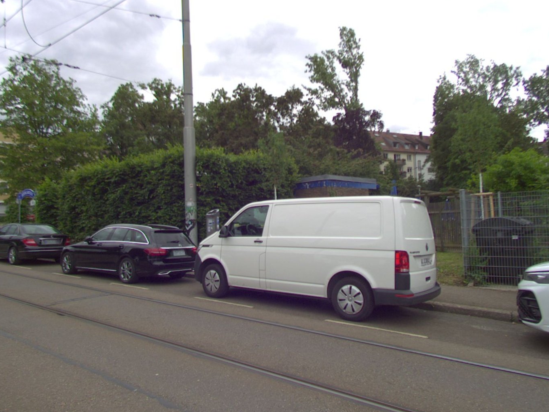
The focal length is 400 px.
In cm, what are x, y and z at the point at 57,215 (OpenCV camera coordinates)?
(-1071, 48, 1947)

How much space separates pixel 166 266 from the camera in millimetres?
9514

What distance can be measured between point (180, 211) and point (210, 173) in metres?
1.74

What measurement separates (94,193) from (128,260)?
9.47m

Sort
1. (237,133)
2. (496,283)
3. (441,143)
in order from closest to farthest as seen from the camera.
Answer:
(496,283), (237,133), (441,143)

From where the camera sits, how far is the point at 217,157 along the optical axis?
14.0m

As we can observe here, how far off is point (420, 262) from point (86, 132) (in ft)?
82.5

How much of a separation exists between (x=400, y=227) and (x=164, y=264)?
18.9ft

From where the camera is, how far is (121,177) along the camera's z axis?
16865 millimetres

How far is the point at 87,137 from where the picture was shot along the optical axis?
28474 mm

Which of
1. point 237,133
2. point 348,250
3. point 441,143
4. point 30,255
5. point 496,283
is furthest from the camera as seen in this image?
point 441,143

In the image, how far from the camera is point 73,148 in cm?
2586

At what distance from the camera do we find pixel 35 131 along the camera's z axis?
1049 inches

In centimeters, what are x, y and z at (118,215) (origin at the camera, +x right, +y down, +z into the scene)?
(-651, 38, 1659)

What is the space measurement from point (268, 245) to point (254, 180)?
29.1 feet

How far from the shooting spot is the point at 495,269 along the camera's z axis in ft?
29.1

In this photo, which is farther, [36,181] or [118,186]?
[36,181]

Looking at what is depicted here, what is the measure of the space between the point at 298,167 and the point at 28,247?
10443 millimetres

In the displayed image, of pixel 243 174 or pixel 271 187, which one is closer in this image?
pixel 243 174

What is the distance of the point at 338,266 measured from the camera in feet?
20.7

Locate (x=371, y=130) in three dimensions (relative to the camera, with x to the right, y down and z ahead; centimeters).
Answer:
(1209, -914, 5134)

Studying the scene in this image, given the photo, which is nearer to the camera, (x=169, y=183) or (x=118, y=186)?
(x=169, y=183)

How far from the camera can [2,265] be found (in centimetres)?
1217
